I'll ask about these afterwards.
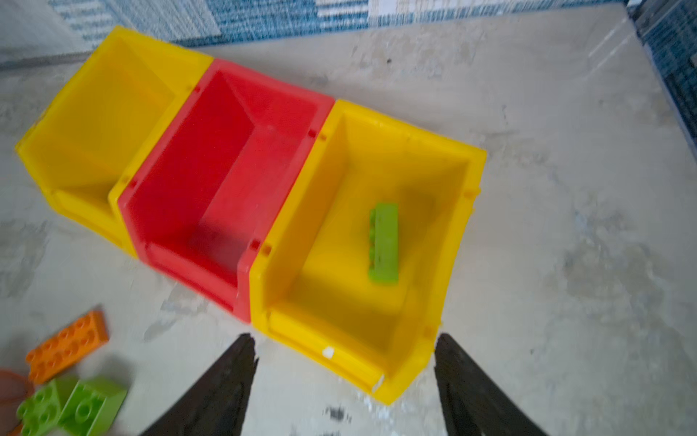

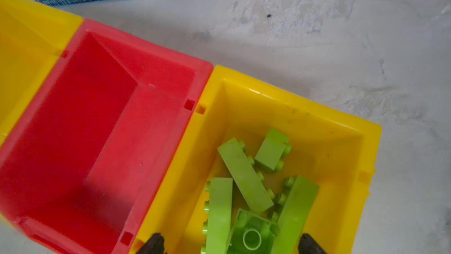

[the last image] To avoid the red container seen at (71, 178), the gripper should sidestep right.
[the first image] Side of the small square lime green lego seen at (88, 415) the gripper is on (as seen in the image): right
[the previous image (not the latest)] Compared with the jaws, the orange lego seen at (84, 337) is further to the left in the image.
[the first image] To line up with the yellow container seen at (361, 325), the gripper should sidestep right.
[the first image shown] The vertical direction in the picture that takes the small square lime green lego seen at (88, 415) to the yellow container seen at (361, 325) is up.
